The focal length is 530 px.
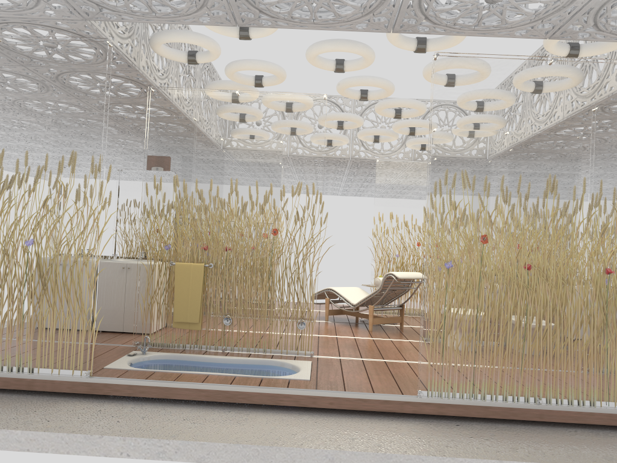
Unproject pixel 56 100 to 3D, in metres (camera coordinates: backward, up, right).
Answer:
(-4.11, 1.01, -1.94)

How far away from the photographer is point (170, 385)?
405cm

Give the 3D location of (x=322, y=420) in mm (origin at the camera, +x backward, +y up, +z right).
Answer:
(-3869, -1368, 103)

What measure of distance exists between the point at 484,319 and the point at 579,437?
1031 millimetres

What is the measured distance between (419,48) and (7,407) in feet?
14.9

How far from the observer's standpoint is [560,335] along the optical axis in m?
3.97

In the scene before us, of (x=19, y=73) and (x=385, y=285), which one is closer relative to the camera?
(x=19, y=73)

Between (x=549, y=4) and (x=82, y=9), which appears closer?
(x=549, y=4)

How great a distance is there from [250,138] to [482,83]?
2300mm

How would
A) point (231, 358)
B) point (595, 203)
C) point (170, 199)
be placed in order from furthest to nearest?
point (170, 199)
point (231, 358)
point (595, 203)

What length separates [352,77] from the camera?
628 centimetres

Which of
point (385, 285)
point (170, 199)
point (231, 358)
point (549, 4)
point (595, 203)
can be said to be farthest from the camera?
point (385, 285)

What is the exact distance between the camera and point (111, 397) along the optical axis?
416cm

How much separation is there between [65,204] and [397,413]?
3012mm

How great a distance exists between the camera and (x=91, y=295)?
4064 millimetres

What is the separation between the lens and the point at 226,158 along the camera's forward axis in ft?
17.5

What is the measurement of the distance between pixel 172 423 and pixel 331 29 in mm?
3144

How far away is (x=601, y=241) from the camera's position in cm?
398

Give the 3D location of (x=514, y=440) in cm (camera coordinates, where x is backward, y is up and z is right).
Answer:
(-366, -143, 141)

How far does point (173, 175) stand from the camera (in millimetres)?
5336

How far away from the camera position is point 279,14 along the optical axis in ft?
13.0

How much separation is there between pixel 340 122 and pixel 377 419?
559 cm

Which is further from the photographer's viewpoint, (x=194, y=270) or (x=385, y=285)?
(x=385, y=285)
